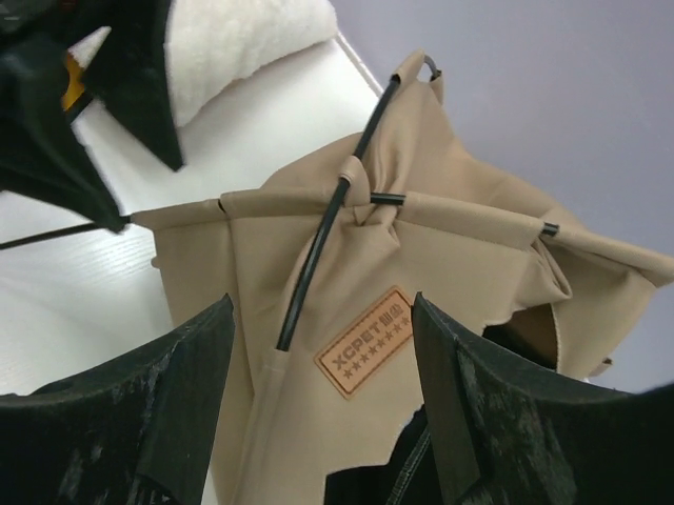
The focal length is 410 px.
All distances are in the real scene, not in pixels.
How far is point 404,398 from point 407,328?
40mm

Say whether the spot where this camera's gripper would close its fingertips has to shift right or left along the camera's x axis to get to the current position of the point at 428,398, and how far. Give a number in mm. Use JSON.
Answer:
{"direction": "right", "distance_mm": 33}

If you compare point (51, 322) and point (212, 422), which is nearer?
point (212, 422)

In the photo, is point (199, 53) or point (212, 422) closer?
point (212, 422)

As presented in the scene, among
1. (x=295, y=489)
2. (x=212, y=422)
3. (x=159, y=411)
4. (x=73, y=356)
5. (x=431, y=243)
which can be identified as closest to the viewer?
(x=159, y=411)

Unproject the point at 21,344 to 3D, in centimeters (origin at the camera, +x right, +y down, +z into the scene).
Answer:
(-28.0, 7.9, 35.9)

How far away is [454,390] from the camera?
0.314 feet

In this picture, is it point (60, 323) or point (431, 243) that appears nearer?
point (431, 243)

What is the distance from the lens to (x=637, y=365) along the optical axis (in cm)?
49.1

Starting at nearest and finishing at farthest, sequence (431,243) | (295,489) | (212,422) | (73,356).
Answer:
(212,422) < (295,489) < (431,243) < (73,356)

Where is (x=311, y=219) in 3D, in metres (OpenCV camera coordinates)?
(-0.016, -0.020, 0.237)

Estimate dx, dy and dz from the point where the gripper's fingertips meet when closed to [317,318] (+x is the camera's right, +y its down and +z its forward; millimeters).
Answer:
(-6, 15, 78)

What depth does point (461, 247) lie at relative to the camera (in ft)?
0.804

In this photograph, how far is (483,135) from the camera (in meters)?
0.533

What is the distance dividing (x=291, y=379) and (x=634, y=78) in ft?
1.344

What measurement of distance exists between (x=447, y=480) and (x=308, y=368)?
132 millimetres

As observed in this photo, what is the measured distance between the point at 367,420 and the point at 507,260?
0.123 metres

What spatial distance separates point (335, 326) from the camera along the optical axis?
235 millimetres

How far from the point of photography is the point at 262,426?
0.206 m

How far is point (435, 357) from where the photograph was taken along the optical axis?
0.377 ft

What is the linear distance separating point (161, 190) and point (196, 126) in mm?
98

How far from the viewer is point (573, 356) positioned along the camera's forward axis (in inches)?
10.36

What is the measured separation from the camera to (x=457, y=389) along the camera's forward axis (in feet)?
0.304

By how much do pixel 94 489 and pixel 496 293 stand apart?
0.222 m

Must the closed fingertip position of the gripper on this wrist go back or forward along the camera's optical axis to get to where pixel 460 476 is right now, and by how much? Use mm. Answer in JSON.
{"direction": "back", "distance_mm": 57}

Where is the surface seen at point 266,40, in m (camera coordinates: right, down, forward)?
(-0.085, -0.251, 0.480)

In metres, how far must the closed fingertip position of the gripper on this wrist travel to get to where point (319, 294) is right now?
0.078
